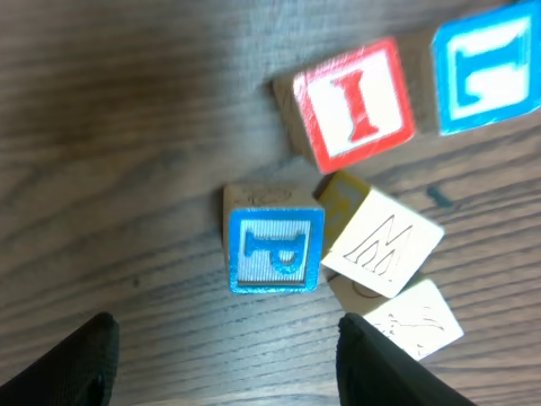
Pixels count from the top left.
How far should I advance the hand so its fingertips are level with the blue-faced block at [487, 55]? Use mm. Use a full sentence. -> The axial distance from the jaws to the blue-faced block at [487, 55] is 38 mm.
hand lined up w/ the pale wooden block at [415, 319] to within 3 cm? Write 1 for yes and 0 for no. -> 0
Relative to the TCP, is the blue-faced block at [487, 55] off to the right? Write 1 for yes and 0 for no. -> 1
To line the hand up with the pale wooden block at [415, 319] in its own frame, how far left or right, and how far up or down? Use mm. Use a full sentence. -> The in-plane displacement from the gripper axis to the pale wooden block at [415, 319] amounts to 70 mm right and 22 mm down.
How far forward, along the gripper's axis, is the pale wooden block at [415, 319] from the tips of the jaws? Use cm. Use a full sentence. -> The approach depth from the fingertips to the pale wooden block at [415, 319] is about 3 cm.
